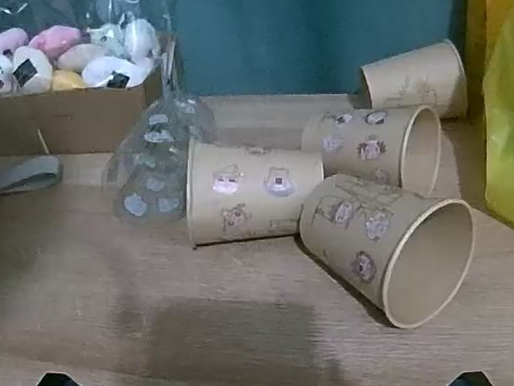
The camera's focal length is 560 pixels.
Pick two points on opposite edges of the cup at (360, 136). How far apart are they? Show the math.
Actual size ≈ 9.8 cm
Edges: (307, 124), (439, 154)
Apparent size = √((439 − 307)² + (154 − 124)²) = 135 px
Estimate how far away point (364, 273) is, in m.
0.28
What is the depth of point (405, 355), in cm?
28.2
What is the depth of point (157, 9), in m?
0.50
